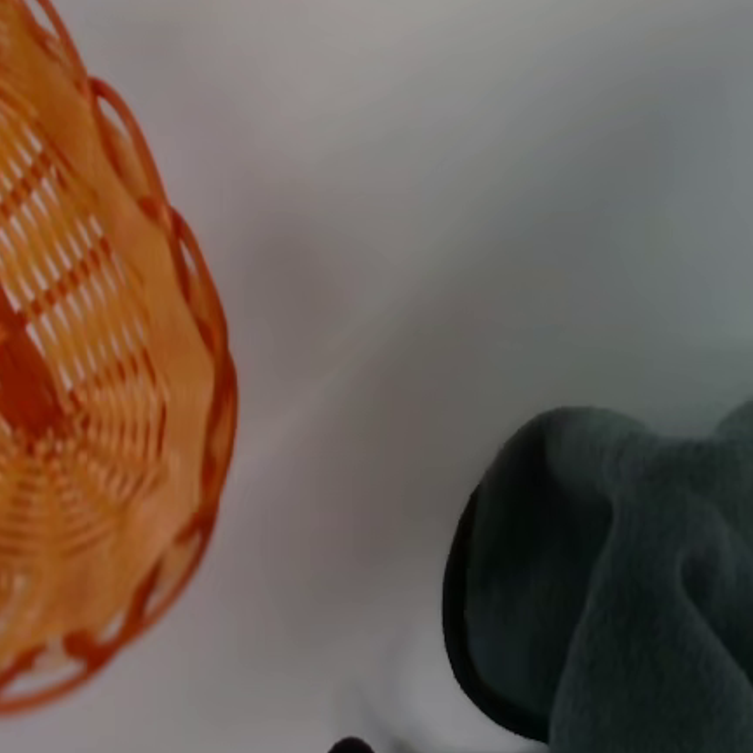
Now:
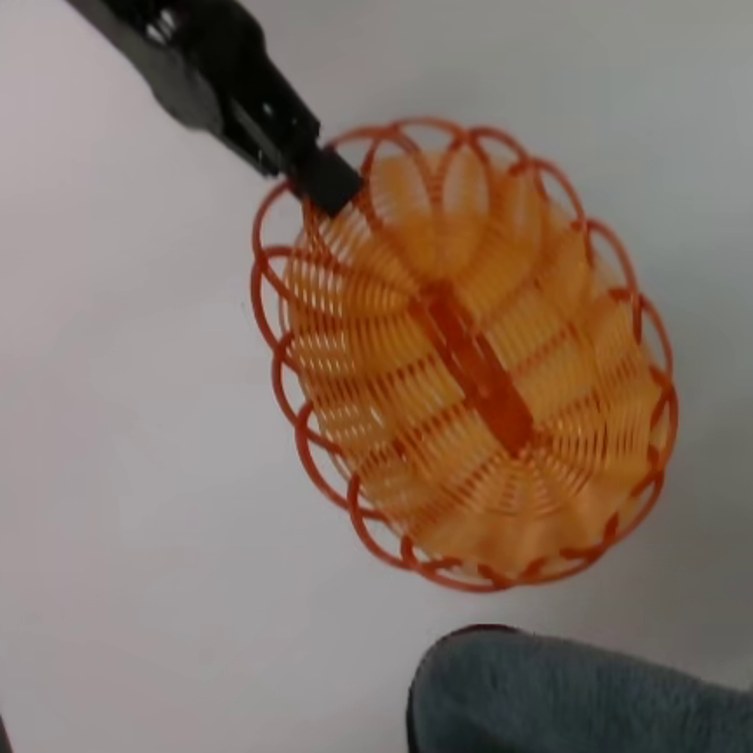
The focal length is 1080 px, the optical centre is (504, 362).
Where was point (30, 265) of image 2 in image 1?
out of view
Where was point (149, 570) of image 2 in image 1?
out of view
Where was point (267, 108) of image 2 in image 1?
out of view
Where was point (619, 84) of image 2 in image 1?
out of view
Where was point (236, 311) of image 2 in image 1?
out of view
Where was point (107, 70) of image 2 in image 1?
out of view
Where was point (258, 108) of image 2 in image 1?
out of view
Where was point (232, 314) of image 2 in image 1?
out of view
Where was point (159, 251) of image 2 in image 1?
out of view
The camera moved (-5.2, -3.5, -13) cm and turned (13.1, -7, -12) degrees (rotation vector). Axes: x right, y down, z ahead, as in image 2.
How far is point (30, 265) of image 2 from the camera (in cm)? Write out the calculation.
In image 1: out of view, so can't triangulate
Depth ≈ 55.7 cm
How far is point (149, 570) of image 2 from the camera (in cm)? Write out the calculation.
In image 1: out of view, so can't triangulate
Depth ≈ 51.0 cm
